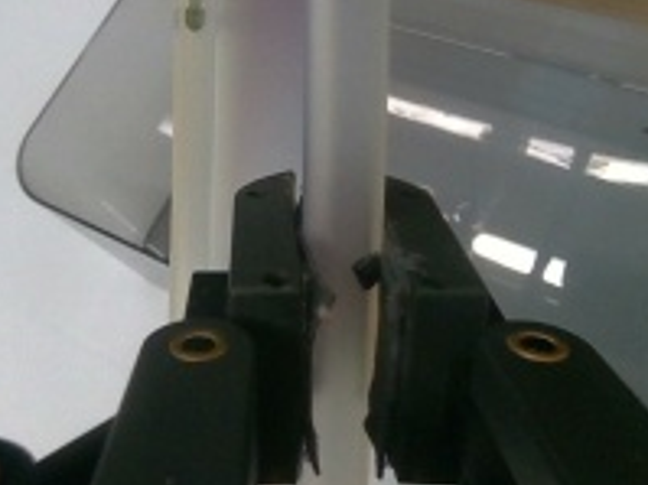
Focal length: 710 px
Prompt: how far away is the spot at 535,161 from the camera in this shot
Report lengths in cm. Leave out the unit.
Response: 30.5

Prompt: Tell me the distance from the viewpoint to the spot at 353,395. Report lengths in cm. Leave out the unit.
Response: 9.1

Prompt: please estimate depth for the spot at 591,252
Report lengths in cm. Leave out the unit.
Response: 28.6

Prompt: Would you say the spot at 135,268 sits under 60 cm away from the camera? Answer yes or no.
Response: Yes

Prompt: Find the distance between the spot at 138,27 and the camera. Report lengths in cm. Leave out the unit.
Response: 26.9

Prompt: how far is the spot at 535,161 from the spot at 138,27 in real life
Report lengths in cm. Leave out the unit.
Response: 17.2

Prompt: please estimate depth for the spot at 535,336
Report lengths in cm. Leave out the unit.
Response: 7.6

